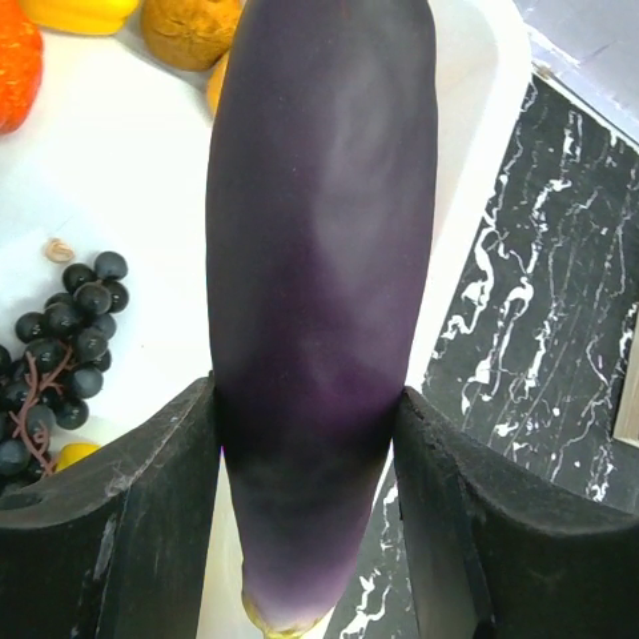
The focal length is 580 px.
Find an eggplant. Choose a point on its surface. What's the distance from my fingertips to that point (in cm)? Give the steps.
Where the fingertips would meet: at (306, 397), depth ≈ 14.9 cm
Eggplant: at (322, 163), depth ≈ 10.0 cm
Forward = object depth - fingertip depth = 10.0 - 14.9 = -4.9 cm
Right of the fingertips ≈ 0.3 cm
Down from the fingertips ≈ -4.7 cm
Straight-line distance = sqrt(forward^2 + right^2 + down^2) = sqrt((-4.9)^2 + 0.3^2 + (-4.7)^2) = 6.8 cm
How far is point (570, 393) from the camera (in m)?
0.473
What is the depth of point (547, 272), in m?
0.471
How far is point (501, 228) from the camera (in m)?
0.455
